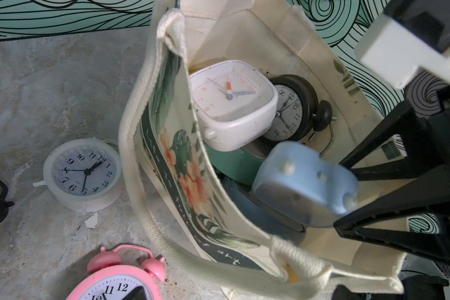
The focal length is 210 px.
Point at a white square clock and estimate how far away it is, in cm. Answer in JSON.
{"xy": [232, 105], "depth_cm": 22.2}
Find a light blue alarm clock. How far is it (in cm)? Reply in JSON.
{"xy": [306, 183], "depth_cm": 18.4}
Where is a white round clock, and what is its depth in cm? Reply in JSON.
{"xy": [82, 174], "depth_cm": 27.2}
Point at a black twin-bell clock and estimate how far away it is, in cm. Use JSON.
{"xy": [293, 111], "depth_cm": 26.5}
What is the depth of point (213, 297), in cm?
31.6
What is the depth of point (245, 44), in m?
0.261
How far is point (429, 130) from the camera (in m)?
0.150
